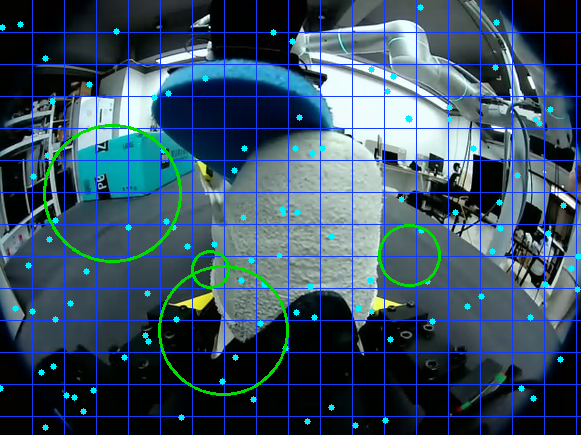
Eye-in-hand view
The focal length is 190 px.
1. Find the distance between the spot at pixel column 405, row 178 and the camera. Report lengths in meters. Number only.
3.5
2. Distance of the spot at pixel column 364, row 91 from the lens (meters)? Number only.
2.7
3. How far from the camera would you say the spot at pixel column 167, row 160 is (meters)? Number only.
0.5
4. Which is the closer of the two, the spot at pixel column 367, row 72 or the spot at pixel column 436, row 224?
spot at pixel column 436, row 224
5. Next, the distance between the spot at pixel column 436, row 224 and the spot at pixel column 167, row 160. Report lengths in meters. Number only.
0.7
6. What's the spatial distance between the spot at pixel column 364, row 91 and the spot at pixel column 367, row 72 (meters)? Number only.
0.4
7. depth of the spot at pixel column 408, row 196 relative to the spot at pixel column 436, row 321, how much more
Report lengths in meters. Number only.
3.3
